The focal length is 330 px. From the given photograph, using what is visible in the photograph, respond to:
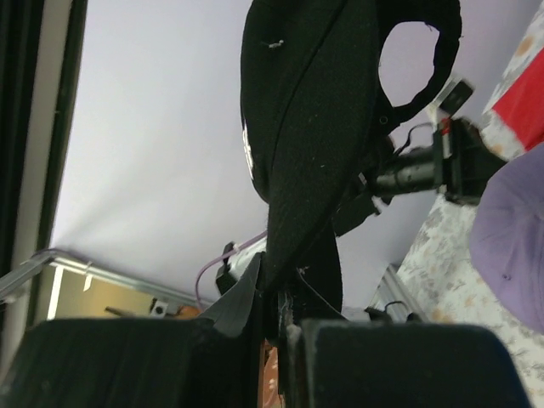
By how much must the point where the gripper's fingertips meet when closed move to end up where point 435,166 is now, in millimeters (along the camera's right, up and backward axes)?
(194, 69, -249)

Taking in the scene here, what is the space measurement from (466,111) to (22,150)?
2657mm

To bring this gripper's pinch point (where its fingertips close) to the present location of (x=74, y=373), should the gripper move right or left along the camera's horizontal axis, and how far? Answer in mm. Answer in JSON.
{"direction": "left", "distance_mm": 18}

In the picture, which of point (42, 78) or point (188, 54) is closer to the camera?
point (188, 54)

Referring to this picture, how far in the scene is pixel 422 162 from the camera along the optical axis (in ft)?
1.374

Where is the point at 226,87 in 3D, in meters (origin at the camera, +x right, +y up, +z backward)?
(-0.117, 0.292, -0.802)

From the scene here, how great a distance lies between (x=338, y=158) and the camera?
84 mm

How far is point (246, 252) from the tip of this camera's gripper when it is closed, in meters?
0.386

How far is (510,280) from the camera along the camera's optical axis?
25.7cm

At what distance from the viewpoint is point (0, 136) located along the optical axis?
206.9 centimetres

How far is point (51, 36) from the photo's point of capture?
216.8 centimetres

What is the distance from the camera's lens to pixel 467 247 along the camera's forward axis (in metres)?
0.653

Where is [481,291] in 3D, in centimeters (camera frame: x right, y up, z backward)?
(36.3, -14.8, -58.0)

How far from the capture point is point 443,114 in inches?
16.73

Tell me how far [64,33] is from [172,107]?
6.647 ft

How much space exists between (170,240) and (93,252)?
0.233 metres

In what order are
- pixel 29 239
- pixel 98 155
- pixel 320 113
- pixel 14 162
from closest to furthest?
pixel 320 113, pixel 98 155, pixel 14 162, pixel 29 239

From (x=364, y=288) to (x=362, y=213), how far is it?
0.557 m

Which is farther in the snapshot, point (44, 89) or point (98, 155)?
point (44, 89)

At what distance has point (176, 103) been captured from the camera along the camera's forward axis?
82.1cm

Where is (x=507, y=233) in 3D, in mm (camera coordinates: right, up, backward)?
(179, -20, -253)

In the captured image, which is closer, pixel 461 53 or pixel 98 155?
pixel 461 53

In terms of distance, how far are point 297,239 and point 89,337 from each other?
0.198 feet

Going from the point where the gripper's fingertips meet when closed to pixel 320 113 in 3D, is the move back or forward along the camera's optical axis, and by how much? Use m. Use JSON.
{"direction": "back", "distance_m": 0.061}

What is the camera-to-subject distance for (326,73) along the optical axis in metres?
0.088

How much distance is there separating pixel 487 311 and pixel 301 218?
608mm

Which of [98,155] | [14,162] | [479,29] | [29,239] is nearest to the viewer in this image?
[479,29]
